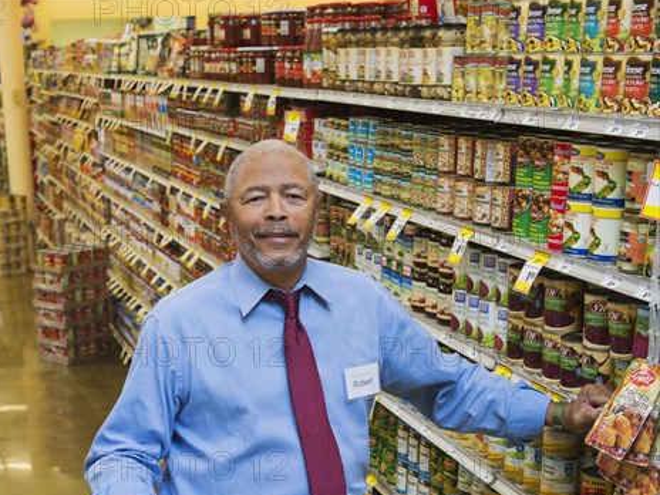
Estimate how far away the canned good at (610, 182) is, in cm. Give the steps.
Edges: (612, 149), (608, 206)
Real span ≈ 14.2 cm
Span in the image = √((612 - 608)² + (206 - 149)²) = 57 px
Focal length ≈ 960 px
Depth = focal length × real span / span in the image = 960 × 14.2 / 57 = 239.2 cm
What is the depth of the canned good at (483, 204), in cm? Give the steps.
Edges: (483, 183), (481, 224)
Real span ≈ 12.7 cm
Span in the image = √((483 - 481)² + (224 - 183)²) = 41 px
Depth = focal length × real span / span in the image = 960 × 12.7 / 41 = 297.4 cm
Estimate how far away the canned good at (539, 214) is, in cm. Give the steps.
Edges: (542, 190), (537, 244)
Real span ≈ 15.1 cm
Span in the image = √((542 - 537)² + (244 - 190)²) = 54 px
Depth = focal length × real span / span in the image = 960 × 15.1 / 54 = 268.4 cm
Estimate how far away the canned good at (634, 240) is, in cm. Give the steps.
Edges: (637, 215), (631, 272)
Real span ≈ 13.8 cm
Span in the image = √((637 - 631)² + (272 - 215)²) = 57 px
Depth = focal length × real span / span in the image = 960 × 13.8 / 57 = 232.4 cm
